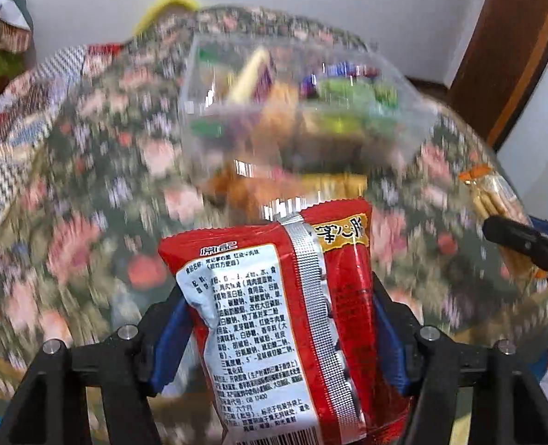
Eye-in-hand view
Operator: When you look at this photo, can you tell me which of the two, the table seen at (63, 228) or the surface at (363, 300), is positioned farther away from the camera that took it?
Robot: the table seen at (63, 228)
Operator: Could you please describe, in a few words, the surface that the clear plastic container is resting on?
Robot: A floral-patterned tablecloth
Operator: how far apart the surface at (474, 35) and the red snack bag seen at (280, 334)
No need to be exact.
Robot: 2466 mm
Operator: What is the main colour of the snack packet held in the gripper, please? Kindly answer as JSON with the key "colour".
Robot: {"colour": "red"}
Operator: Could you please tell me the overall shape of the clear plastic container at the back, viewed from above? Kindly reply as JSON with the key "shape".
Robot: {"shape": "rectangular"}
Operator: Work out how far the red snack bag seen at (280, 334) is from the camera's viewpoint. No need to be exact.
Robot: 89 mm
